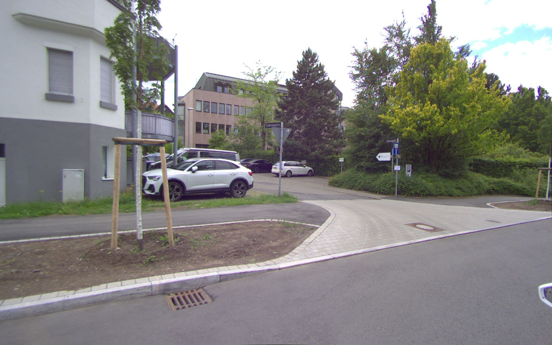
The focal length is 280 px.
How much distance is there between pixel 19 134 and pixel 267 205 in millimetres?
7518

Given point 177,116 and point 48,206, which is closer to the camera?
point 48,206

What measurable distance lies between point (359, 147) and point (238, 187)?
10.0 m

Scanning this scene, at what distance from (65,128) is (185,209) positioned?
4.56 meters

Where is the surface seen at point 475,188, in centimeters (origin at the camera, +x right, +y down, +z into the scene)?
(1305, 86, 1871)

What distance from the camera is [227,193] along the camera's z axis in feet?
39.9

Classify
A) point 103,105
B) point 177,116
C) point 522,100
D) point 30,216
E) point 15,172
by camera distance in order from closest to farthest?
1. point 30,216
2. point 15,172
3. point 103,105
4. point 177,116
5. point 522,100

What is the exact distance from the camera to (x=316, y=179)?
22686 mm

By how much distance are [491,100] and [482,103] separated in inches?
45.2

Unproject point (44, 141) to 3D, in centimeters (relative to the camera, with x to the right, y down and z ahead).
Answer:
(-701, -94, 848)

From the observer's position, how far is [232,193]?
11.2 meters

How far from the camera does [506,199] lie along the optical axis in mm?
14629

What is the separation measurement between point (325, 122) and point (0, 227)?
1027 inches

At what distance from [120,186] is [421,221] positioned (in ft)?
33.5

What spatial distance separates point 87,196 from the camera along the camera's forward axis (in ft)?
29.4

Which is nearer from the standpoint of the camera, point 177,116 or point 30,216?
point 30,216

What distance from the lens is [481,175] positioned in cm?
2045

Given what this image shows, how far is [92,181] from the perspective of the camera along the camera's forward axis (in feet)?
30.4

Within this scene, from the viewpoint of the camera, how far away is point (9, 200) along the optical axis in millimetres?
7561

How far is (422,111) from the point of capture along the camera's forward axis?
52.0 ft

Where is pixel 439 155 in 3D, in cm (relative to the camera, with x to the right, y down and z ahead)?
(1053, -119, 1850)

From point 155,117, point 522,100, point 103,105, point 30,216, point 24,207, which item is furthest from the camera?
point 522,100

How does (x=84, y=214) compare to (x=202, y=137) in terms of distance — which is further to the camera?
(x=202, y=137)
